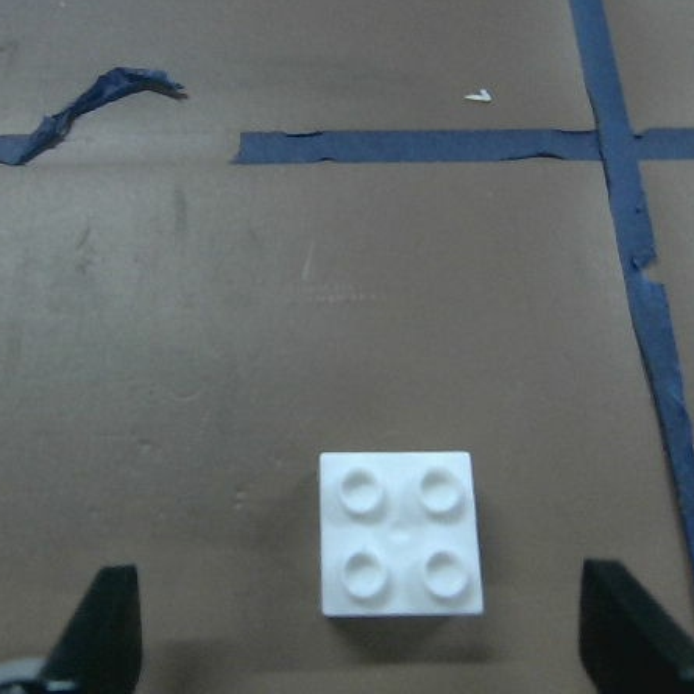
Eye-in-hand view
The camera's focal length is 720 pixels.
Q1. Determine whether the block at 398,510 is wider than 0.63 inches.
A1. yes

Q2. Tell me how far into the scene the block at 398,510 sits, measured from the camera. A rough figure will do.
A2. approx. 6 inches

